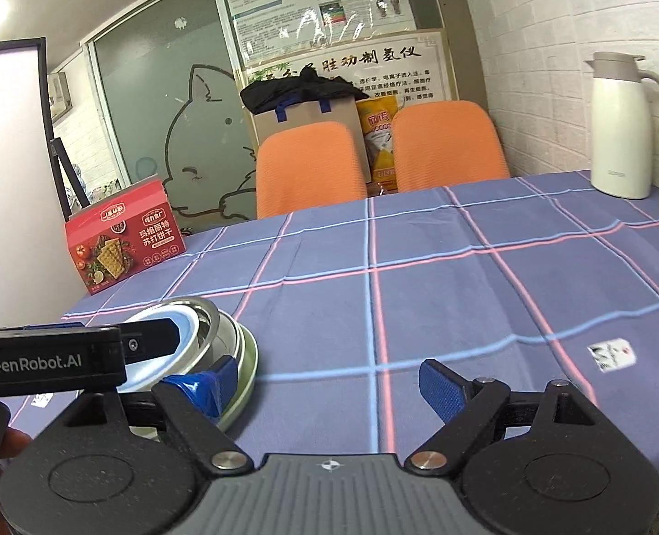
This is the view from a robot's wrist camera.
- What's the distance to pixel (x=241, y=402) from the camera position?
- About 238 mm.
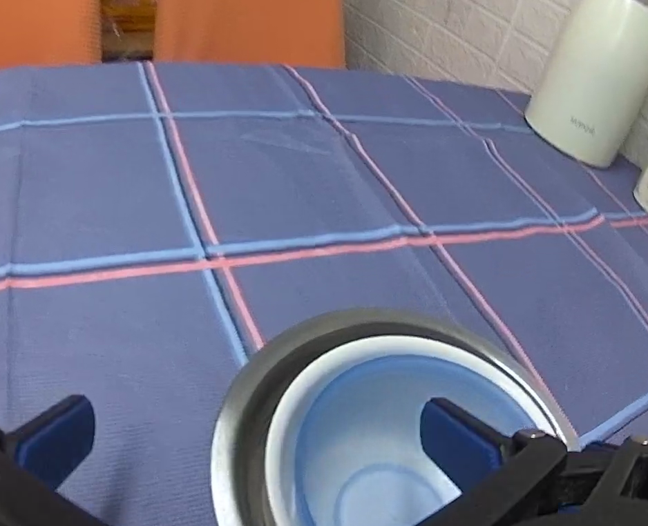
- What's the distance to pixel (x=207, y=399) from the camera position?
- About 199 mm.
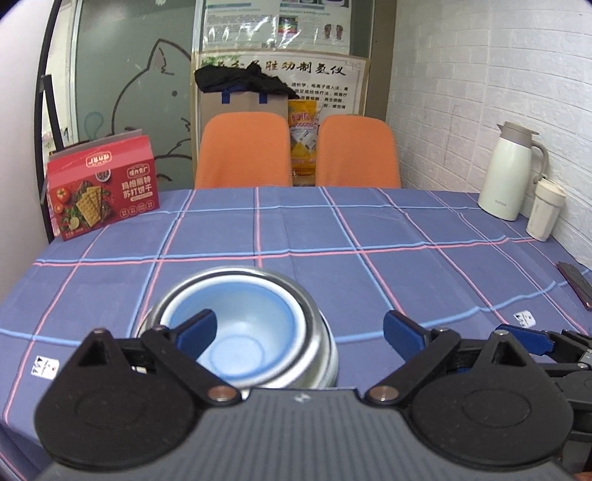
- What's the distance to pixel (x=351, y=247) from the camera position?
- About 422 mm.
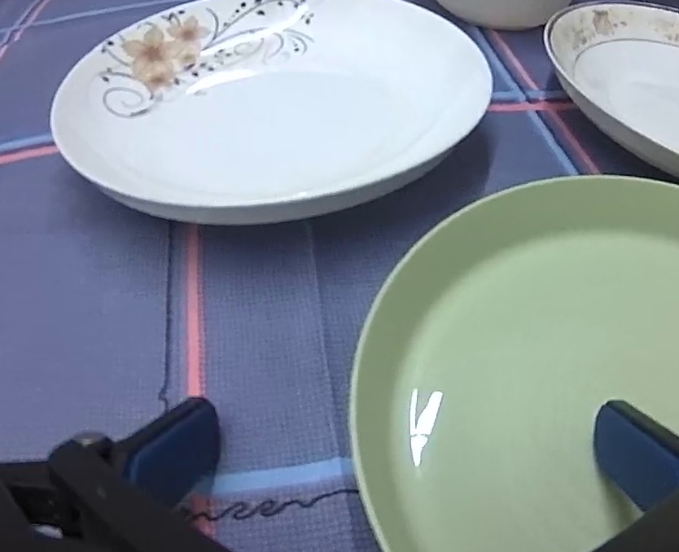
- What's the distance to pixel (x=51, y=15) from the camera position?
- About 361 mm.
